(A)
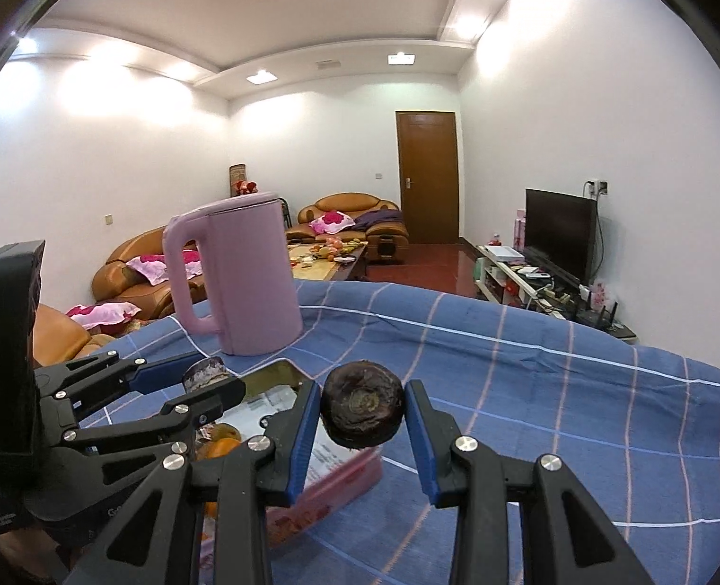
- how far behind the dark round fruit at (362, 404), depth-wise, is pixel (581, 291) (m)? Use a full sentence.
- In this image, pixel (581, 291) is behind the dark round fruit at (362, 404) by roughly 1.00 m.
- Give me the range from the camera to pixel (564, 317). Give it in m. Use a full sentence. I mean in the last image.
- Measured from the camera, pixel (564, 317) is 1.08 m away.
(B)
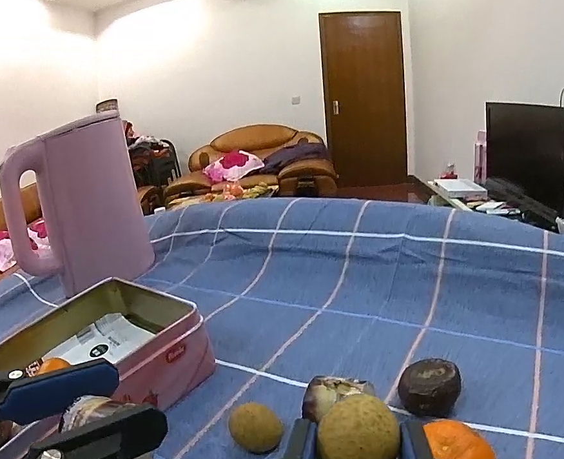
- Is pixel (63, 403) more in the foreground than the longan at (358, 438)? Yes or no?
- no
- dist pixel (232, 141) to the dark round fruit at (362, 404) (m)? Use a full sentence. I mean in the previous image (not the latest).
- The 3D distance between pixel (232, 141) and the dark round fruit at (362, 404) comes to 5.01 m.
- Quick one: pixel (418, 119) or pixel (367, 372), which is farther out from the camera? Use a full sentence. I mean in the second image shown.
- Comparing pixel (367, 372) with pixel (418, 119), the object at greater depth is pixel (418, 119).
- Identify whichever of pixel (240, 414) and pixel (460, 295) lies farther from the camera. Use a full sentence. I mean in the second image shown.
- Of pixel (240, 414) and pixel (460, 295), the one farther from the camera is pixel (460, 295).
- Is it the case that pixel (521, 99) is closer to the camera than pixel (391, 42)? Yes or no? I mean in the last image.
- yes
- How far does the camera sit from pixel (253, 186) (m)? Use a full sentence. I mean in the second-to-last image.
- Pixel (253, 186) sits 3.93 m from the camera.
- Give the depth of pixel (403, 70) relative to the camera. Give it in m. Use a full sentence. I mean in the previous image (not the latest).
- Along the camera's viewing axis, pixel (403, 70) is 3.38 m out.
